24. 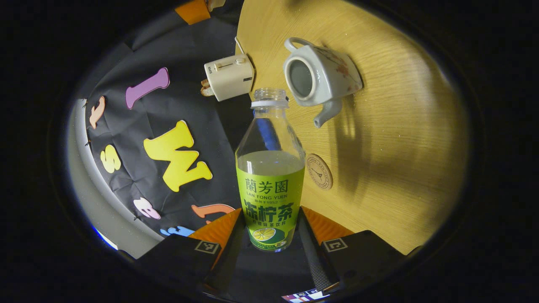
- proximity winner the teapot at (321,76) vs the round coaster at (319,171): the teapot
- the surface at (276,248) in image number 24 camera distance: 10.8 cm
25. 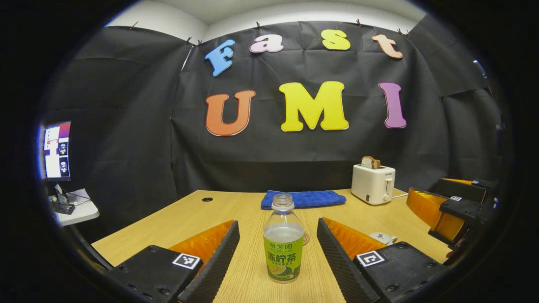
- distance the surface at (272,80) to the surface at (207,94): 33.2 cm
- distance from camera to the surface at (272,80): 62.8 cm
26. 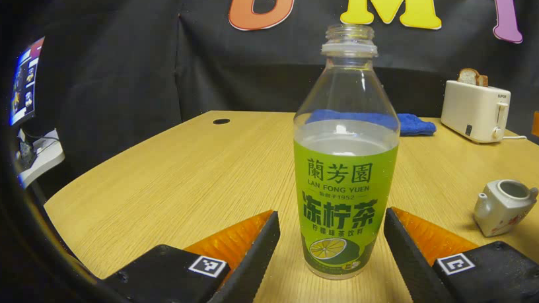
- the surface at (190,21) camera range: 55.2 cm
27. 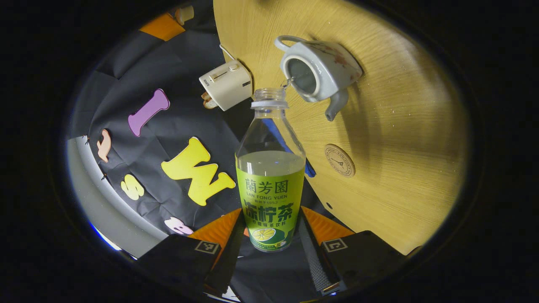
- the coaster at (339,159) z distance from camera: 30.0 cm
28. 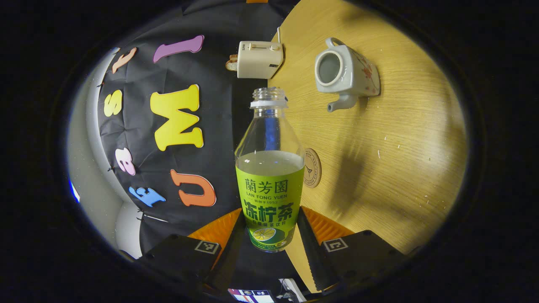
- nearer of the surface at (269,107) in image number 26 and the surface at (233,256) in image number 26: the surface at (233,256) in image number 26
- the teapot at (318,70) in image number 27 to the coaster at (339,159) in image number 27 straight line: 27.1 cm
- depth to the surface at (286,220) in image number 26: 19.4 cm
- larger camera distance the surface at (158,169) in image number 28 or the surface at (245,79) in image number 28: the surface at (158,169) in image number 28
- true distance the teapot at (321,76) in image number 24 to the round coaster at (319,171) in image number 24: 27.2 cm
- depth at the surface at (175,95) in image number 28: 35.2 cm
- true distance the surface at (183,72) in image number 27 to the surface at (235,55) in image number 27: 21.2 cm
